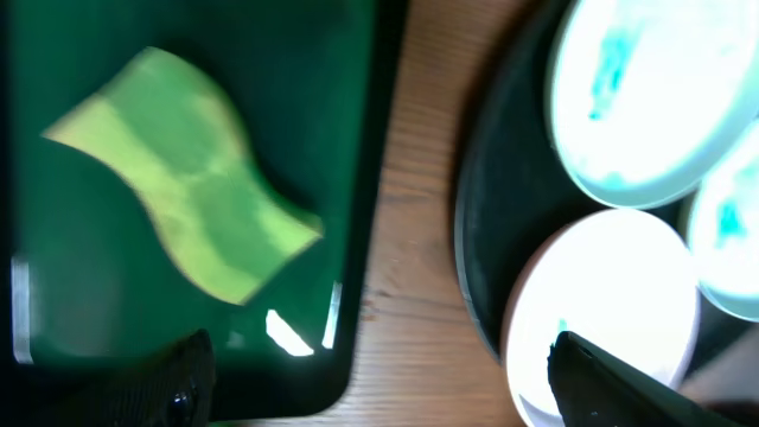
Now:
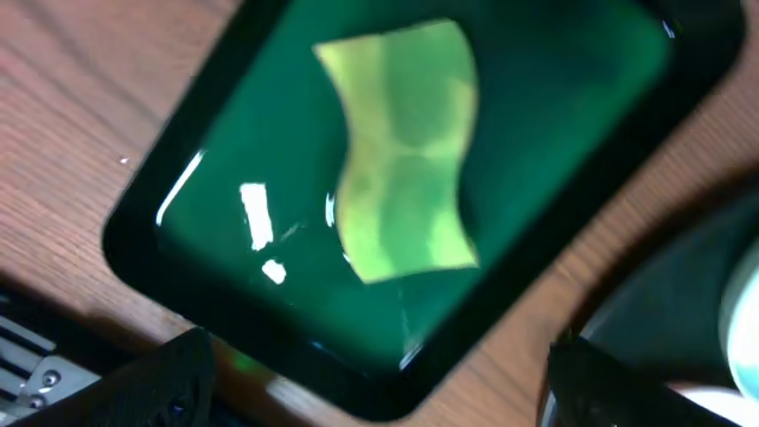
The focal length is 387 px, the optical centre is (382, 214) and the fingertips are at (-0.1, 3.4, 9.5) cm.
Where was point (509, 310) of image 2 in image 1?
[370, 249]
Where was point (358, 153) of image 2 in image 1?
[153, 203]
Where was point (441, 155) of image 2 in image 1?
[227, 165]
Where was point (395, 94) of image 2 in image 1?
[150, 137]
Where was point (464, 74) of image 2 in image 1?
[197, 87]
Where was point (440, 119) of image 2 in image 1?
[204, 136]
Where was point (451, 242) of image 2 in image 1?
[286, 229]
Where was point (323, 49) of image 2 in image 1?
[55, 132]
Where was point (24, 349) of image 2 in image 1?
out of view
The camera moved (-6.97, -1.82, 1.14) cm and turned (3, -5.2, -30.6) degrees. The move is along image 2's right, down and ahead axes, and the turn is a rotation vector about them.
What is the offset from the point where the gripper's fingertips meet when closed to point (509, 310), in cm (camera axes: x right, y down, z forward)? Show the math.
Same point in image 1: (370, 249)
Lens distortion: small
With the camera's turn undone = (370, 249) rotated by (-3, 5.2, 30.6) degrees = (382, 267)
Disparity in x = 382 - 509 = -127 px
Pixels from centre = 382 - 382 = 0 px
Depth = (focal length × move right - pixels from centre × move ahead) / disparity = (387 × (-6.97) - 0 × 1.14) / (-127) = (-2697.39 - 0) / (-127) = -2697.39 / (-127) = 21.2 cm
Right of the camera = (x - centre x) × depth / focal length = (509 - 382) × 21.2 / 387 = 7.0 cm
Down from the camera = (y - centre y) × depth / focal length = (310 - 214) × 21.2 / 387 = 5.3 cm
From the fingertips = (right, down, depth) - fingertips = (7.0, 5.3, 21.2) - (-0.1, 3.4, 9.5) = (7.1, 1.9, 11.7) cm
Is that point where the fingertips would close? no
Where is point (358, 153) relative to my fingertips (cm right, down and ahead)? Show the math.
Same point in image 1: (153, 203)
Lens distortion: small
With the camera's turn undone = (153, 203) rotated by (-3, 5.2, 30.6) degrees = (228, 122)
Disparity in x = 228 - 358 = -130 px
Pixels from centre = 228 - 382 = -154 px
Depth = (focal length × move right - pixels from centre × move ahead) / disparity = (387 × (-6.97) - (-154) × 1.14) / (-130) = (-2697.39 - (-175.56)) / (-130) = -2521.83 / (-130) = 19.4 cm
Right of the camera = (x - centre x) × depth / focal length = (358 - 382) × 19.4 / 387 = -1.2 cm
Down from the camera = (y - centre y) × depth / focal length = (153 - 214) × 19.4 / 387 = -3.1 cm
From the fingertips = (right, down, depth) - fingertips = (-1.2, -3.1, 19.4) - (-0.1, 3.4, 9.5) = (-1.1, -6.5, 9.9) cm
Is that point where the fingertips would close? no
